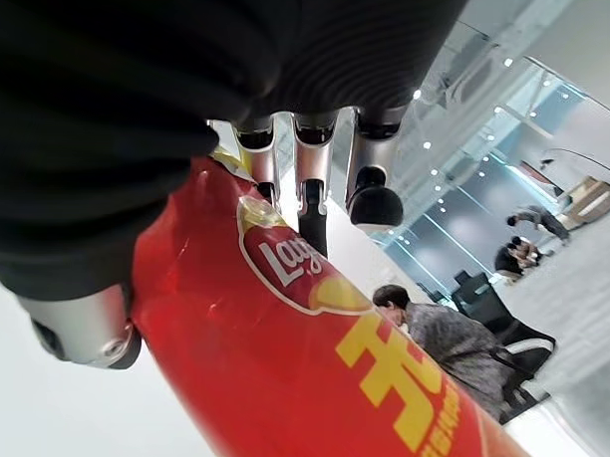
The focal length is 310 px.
Query: For this image, is the camera closer to the spot at (22, 29) or not, when compared with the spot at (353, 375)?
Result: Yes.
Query: Which is nearer in depth, the spot at (8, 103) or the spot at (334, 27)? Tell me briefly.
Result: The spot at (8, 103), by the look of it.
Query: How far into the scene is the spot at (109, 329), counting from the camera? Tell me briefly.
Result: About 118 mm from the camera.
Query: How far does the spot at (22, 29) sit from the spot at (109, 329)? Tell me briefly.
Result: Somewhere around 108 mm.
Query: Please report the distance between the lens and the spot at (228, 233). Tell me briefly.
Result: 122 mm.
